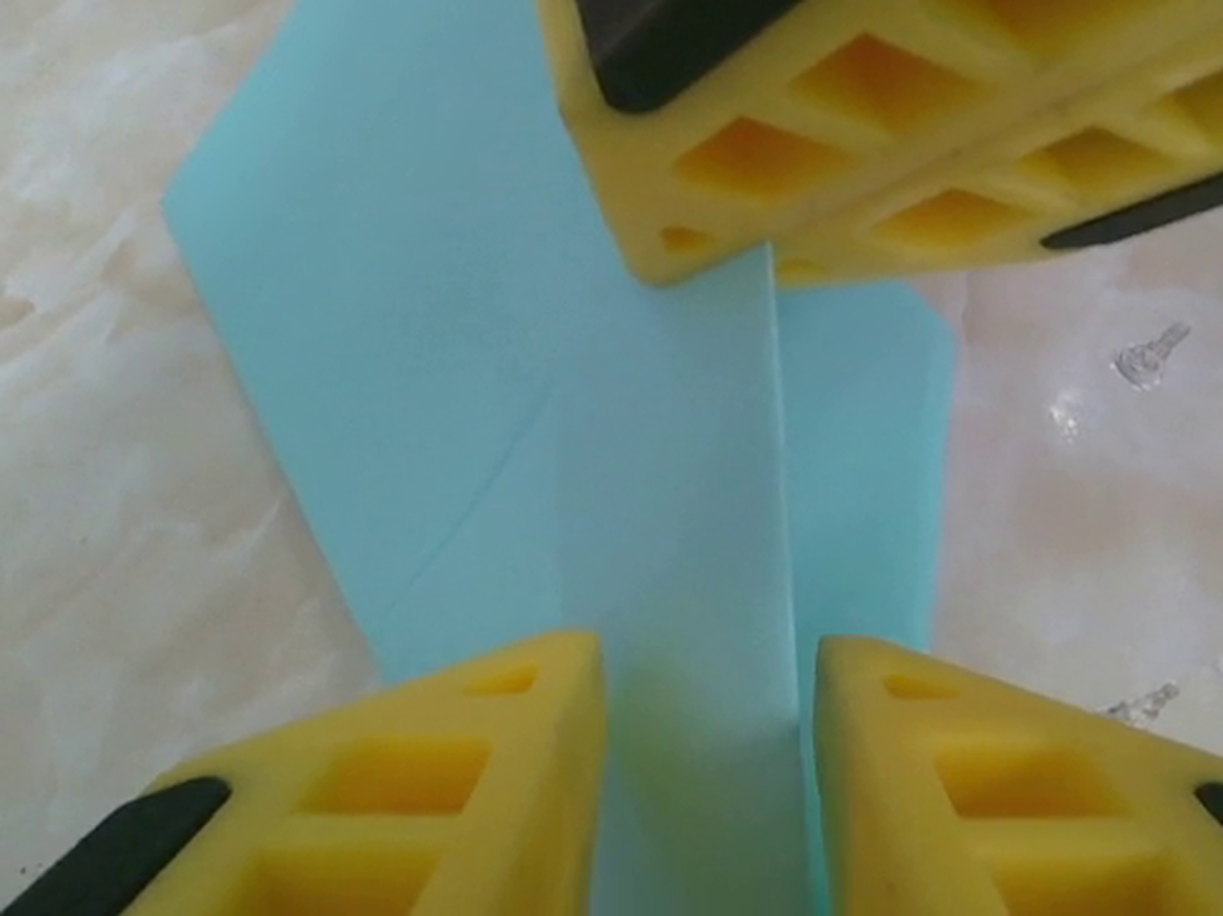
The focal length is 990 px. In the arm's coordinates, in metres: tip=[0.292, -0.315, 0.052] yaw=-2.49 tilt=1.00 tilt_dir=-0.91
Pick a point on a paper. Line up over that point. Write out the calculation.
Paper: at (426, 300)
Going straight down, the gripper lands at: (712, 681)
Gap right in the picture ≈ -0.045 m
Gap up in the picture ≈ 0.065 m
Picture right, in the arm's axes = (cos(yaw), sin(yaw)) = (cos(-2.49), sin(-2.49)) = (-0.795, -0.606)
Picture up, in the arm's axes = (-sin(yaw), cos(yaw)) = (0.606, -0.795)
Move = gap right · picture right + gap up · picture up = -0.045 · (-0.795, -0.606) + 0.065 · (0.606, -0.795) = (0.075, -0.024) m
Target = tip + move = (0.292, -0.315) + (0.075, -0.024) = (0.367, -0.339) m
Length of the move = √(0.075² + (-0.024)²) = 0.079 m
Lined up before moving (within 0.02 m)? 0.079 ≥ 0.02, so no
